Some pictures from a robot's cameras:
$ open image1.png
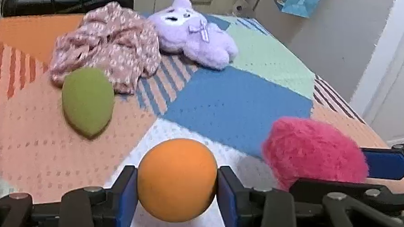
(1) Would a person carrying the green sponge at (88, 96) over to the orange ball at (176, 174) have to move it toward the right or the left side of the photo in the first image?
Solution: Right.
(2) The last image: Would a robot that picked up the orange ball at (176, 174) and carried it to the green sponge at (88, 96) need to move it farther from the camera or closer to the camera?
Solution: Farther.
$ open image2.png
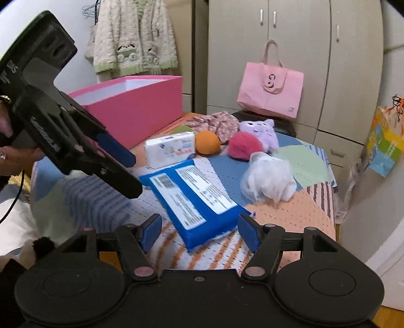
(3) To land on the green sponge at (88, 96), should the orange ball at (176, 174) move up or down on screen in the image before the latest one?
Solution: Up.
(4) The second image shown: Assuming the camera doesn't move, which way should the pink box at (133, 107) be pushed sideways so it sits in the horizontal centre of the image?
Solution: Right.
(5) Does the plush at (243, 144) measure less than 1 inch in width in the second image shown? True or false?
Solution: False.
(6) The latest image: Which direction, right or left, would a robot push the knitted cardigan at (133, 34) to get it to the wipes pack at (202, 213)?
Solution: Right.
